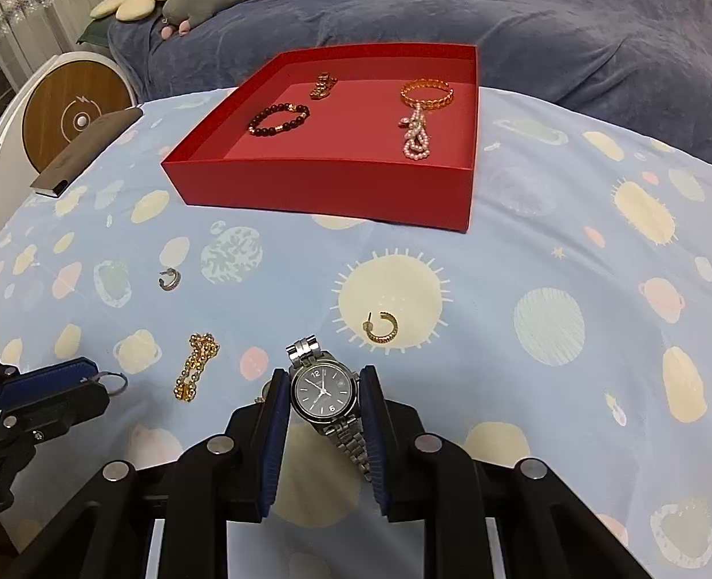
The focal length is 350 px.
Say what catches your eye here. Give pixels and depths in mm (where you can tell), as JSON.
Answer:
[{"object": "dark dial", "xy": [324, 394], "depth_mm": 117}, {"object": "ring", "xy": [114, 381]}]

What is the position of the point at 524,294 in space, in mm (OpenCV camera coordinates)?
(99, 3, 190)

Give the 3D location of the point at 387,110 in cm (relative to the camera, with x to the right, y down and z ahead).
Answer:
(3.5, -17.8, 32.1)

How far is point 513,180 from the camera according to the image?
0.782 feet

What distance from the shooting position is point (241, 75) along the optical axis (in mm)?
836

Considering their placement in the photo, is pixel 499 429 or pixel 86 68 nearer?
pixel 499 429

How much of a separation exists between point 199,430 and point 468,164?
0.260 m

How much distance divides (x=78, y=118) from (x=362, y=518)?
4.264ft

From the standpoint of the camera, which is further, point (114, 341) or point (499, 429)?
point (114, 341)

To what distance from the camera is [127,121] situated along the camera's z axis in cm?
44.4

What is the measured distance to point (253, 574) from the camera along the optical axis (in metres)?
0.122

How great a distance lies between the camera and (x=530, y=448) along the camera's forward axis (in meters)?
0.143

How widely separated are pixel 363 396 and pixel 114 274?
10.12 inches

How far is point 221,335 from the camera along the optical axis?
203 mm

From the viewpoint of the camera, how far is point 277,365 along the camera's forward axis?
0.615 feet

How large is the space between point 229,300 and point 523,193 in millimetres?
219

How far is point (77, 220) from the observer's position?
318mm

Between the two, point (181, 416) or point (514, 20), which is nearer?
point (181, 416)
